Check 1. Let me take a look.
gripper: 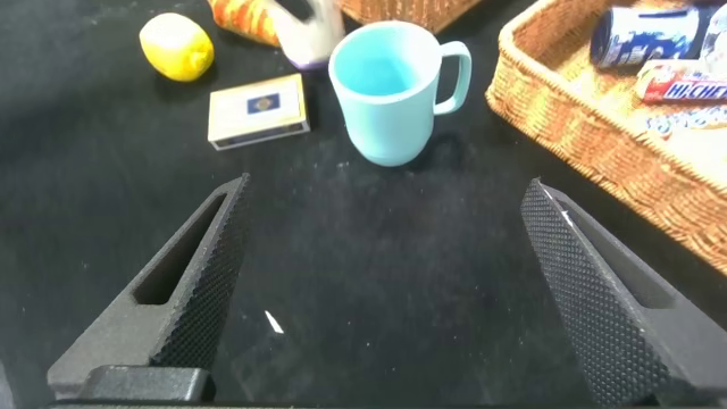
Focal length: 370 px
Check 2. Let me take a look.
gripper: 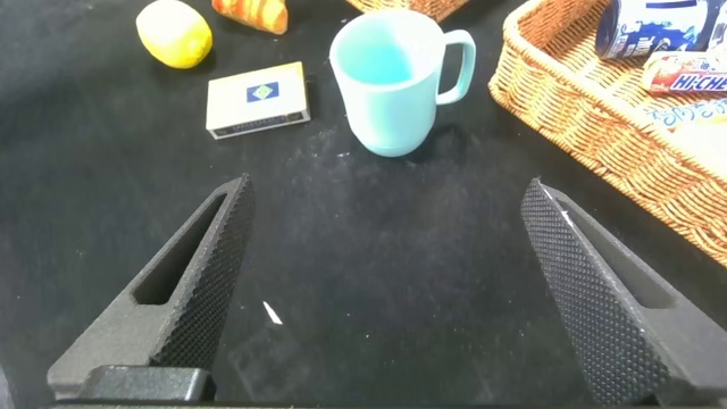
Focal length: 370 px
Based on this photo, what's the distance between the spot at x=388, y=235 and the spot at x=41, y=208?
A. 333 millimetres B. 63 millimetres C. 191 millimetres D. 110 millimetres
A
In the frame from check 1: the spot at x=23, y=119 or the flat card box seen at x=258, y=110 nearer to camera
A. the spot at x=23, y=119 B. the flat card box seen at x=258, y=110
B
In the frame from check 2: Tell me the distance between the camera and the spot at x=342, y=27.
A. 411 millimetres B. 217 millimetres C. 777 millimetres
A
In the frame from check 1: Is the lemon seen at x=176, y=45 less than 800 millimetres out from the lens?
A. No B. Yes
B
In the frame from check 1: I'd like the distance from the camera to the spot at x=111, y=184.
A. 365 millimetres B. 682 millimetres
A
